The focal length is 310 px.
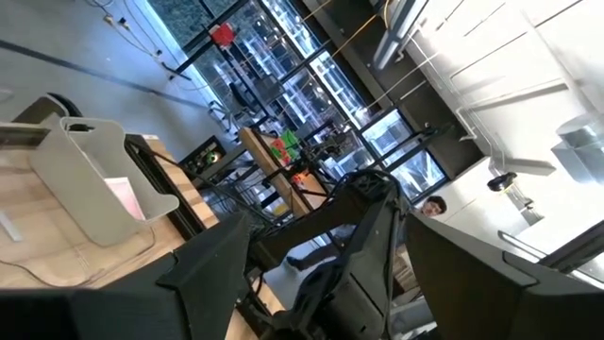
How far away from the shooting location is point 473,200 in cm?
395.8

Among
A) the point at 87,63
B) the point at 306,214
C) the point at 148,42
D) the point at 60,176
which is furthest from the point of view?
the point at 148,42

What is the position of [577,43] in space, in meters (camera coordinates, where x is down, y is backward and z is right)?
(-0.919, -2.159, 1.949)

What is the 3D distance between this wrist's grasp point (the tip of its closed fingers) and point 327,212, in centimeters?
42.9

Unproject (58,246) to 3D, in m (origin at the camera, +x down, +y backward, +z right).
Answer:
(0.098, -0.401, -0.325)

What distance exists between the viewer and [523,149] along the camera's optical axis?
11.364ft

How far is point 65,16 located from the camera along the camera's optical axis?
2626mm

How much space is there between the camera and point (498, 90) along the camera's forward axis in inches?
127.46

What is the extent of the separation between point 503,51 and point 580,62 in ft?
2.43

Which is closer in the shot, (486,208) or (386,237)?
(386,237)

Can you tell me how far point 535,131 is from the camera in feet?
10.23

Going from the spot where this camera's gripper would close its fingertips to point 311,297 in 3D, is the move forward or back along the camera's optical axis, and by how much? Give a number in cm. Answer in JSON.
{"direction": "forward", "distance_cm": 14.4}

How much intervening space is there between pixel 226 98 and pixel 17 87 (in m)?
2.53

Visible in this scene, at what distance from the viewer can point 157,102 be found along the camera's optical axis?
3070mm

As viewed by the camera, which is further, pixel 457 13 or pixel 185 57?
pixel 185 57

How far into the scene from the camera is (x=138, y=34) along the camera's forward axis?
3.77 meters

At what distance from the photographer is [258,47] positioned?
4.08 m

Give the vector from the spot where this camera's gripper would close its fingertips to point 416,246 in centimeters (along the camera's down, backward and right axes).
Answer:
(0.4, 1.3, 2.6)

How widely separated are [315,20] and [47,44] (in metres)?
2.97

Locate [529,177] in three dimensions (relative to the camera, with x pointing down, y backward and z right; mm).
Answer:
(48, -3484, 2603)

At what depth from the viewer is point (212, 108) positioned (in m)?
4.14

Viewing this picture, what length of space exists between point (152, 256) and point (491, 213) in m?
4.31

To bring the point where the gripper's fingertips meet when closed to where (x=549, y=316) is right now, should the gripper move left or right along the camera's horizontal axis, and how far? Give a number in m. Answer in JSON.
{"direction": "right", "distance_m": 0.032}

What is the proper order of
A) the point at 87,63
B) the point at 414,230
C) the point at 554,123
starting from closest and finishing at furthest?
the point at 414,230 → the point at 87,63 → the point at 554,123

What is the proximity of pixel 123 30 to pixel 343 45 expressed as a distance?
2.71m

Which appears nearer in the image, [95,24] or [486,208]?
[95,24]

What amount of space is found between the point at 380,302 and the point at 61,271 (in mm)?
392
